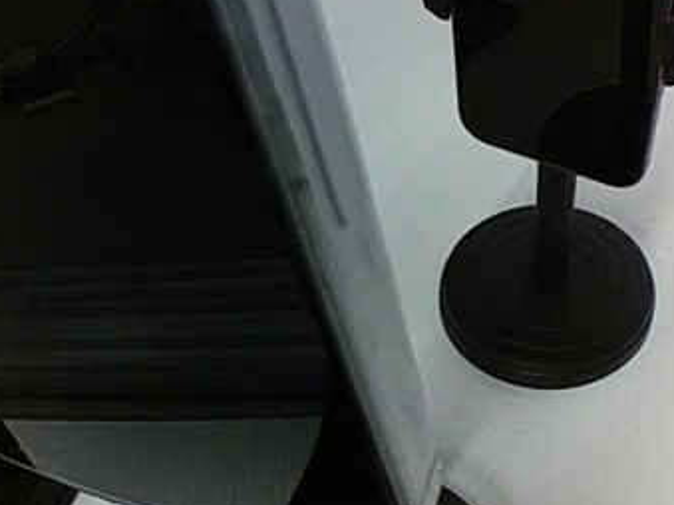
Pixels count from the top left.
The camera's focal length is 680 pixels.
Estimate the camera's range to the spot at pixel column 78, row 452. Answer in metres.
Around 0.082 metres.
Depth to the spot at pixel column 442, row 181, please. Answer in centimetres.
Around 42.1 centimetres.
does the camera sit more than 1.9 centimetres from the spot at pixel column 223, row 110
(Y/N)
Y.
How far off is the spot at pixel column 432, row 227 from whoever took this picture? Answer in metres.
Around 0.395 metres.
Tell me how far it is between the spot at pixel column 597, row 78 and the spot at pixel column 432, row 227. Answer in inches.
Around 8.2 inches.
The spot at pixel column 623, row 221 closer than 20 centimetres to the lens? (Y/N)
N.
